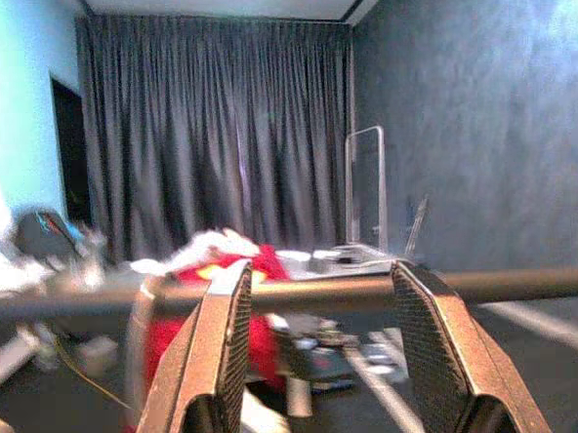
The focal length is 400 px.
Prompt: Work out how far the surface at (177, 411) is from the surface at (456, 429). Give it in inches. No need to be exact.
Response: ~2 inches

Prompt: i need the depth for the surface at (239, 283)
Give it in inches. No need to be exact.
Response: ~4 inches

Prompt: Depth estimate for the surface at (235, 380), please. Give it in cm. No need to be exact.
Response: ~7 centimetres

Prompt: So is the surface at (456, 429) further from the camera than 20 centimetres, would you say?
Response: nope

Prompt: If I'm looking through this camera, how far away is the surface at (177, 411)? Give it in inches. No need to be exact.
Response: ~3 inches

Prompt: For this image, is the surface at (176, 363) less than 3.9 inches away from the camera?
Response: yep

